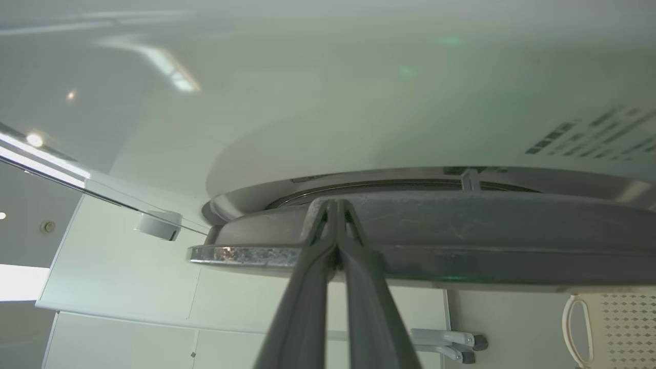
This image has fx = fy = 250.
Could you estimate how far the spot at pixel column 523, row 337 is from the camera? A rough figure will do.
66 centimeters
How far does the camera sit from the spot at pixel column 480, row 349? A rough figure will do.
80 centimeters
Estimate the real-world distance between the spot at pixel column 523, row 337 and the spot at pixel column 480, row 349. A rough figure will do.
18 centimeters
